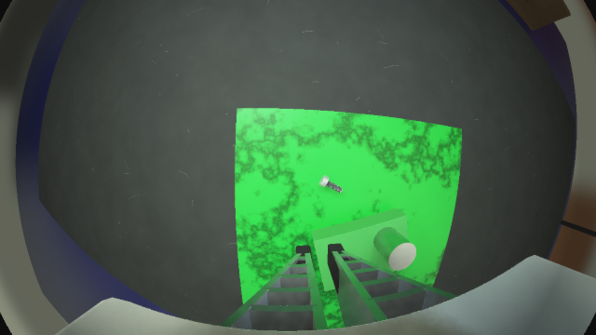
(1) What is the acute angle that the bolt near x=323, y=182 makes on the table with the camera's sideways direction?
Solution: about 29°
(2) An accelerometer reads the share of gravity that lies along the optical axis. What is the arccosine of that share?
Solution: about 6°
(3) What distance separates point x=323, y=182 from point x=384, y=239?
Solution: about 104 mm
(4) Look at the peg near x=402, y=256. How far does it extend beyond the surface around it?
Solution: about 50 mm
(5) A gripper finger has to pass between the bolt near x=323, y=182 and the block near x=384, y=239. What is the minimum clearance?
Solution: about 46 mm
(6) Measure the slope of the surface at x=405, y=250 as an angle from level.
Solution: about 0°
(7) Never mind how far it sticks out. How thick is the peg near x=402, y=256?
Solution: about 37 mm
